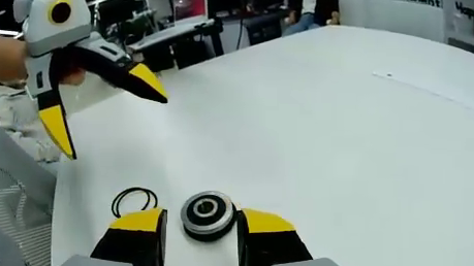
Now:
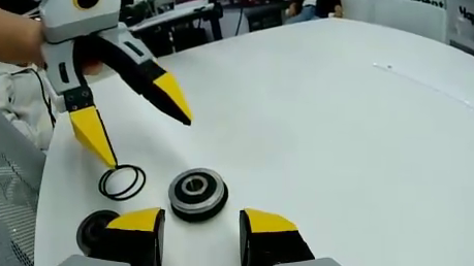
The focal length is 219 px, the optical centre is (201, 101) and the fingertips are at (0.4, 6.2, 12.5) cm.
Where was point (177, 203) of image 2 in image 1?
[189, 225]
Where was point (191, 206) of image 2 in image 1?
[202, 228]
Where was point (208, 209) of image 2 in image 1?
[218, 230]
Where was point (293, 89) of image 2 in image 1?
[295, 103]
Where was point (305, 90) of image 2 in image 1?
[306, 104]
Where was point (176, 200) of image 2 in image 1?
[188, 222]
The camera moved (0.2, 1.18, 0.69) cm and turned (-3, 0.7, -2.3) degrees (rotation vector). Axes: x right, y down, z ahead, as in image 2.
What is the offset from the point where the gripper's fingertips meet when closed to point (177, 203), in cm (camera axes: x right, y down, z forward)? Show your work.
Match in image 1: (189, 225)
Lens distortion: too large to triangulate
Estimated depth ≈ 14.1 cm
Right of the camera ≈ -1.7 cm
Down from the camera ≈ 7.2 cm
Offset = (right, down, depth) - fingertips = (-1.7, 7.2, 14.1) - (0.4, 6.2, 12.5) = (-2.1, 1.0, 1.6) cm
Between the fingers? no
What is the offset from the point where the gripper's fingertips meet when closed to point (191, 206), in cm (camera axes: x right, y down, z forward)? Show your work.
Match in image 1: (202, 228)
Lens distortion: too large to triangulate
Estimated depth ≈ 13.7 cm
Right of the camera ≈ -0.7 cm
Down from the camera ≈ 7.2 cm
Offset = (right, down, depth) - fingertips = (-0.7, 7.2, 13.7) - (0.4, 6.2, 12.5) = (-1.1, 1.0, 1.2) cm
Between the fingers? maybe
